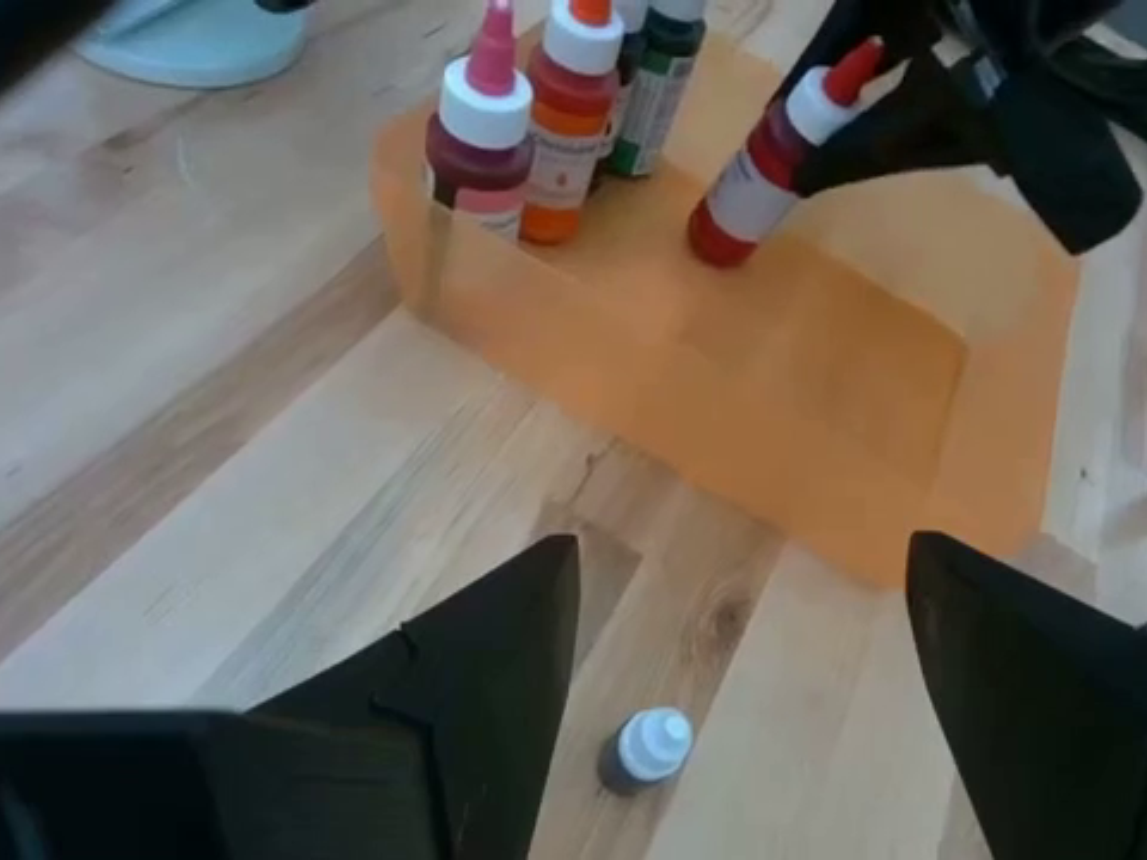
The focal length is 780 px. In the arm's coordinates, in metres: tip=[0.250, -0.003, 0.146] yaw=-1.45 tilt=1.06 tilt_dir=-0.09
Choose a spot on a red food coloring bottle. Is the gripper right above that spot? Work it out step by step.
Red food coloring bottle: at (744, 197)
Spot straight below the gripper: (529, 811)
Error right in the picture ≈ 0.051 m
Error up in the picture ≈ 0.235 m
Picture right, in the arm's axes = (cos(yaw), sin(yaw)) = (cos(-1.45), sin(-1.45)) = (0.121, -0.993)
Picture up, in the arm's axes = (-sin(yaw), cos(yaw)) = (0.993, 0.121)
Move = error right · picture right + error up · picture up = 0.051 · (0.121, -0.993) + 0.235 · (0.993, 0.121) = (0.240, -0.022) m
Target = tip + move = (0.250, -0.003) + (0.240, -0.022) = (0.490, -0.025) m
Distance to move = √(0.240² + (-0.022)²) = 0.241 m
Lined up (within 0.02 m)? 0.241 ≥ 0.02, so no
